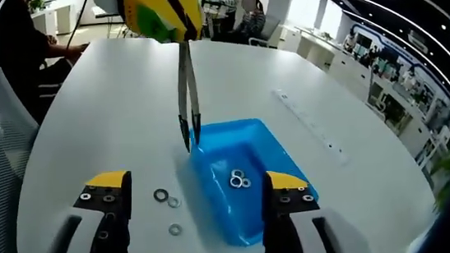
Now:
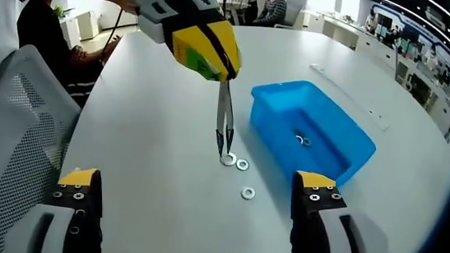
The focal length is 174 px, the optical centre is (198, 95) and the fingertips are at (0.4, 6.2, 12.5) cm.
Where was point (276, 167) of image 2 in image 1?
[208, 207]
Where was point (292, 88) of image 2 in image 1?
[237, 127]
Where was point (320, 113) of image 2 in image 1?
[264, 152]
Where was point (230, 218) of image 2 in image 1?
[158, 249]
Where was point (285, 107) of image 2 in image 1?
[229, 144]
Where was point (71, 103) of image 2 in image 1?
[30, 121]
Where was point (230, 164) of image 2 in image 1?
[162, 200]
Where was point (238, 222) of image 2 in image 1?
out of view
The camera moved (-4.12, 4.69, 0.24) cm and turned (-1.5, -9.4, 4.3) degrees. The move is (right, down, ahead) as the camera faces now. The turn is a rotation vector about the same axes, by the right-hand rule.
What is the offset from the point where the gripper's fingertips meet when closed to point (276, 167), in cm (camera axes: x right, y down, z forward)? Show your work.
Match in image 1: (208, 207)
Lens distortion: too large to triangulate
Depth ≈ 18.2 cm
Right of the camera ≈ 9.4 cm
Down from the camera ≈ 8.6 cm
Offset = (right, down, depth) - fingertips = (9.4, 8.6, 18.2) - (0.4, 6.2, 12.5) = (9.0, 2.4, 5.7) cm
Would closing now pinch that exact spot? no
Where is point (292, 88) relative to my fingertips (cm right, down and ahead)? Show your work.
Match in image 1: (237, 127)
Lens distortion: large, but it mostly cancels out here
Corrected for the turn = (237, 127) rotated by (1.5, 9.4, -4.3) degrees = (270, 120)
Parallax in y = 120 - 88 = 32 px
Pixels from centre = 120 - 95 = 25 px
Depth = (focal length · move down - pixels from centre · move ahead) / parallax = (174 · 4.69 - 25 · 0.24) / 32 = (816.06 - 6) / 32 = 810.06 / 32 = 25.3 cm
Right of the camera ≈ 15.2 cm
Down from the camera ≈ -1.2 cm
Offset = (right, down, depth) - fingertips = (15.2, -1.2, 25.3) - (0.4, 6.2, 12.5) = (14.8, -7.4, 12.8) cm
Would closing now pinch that exact spot? no
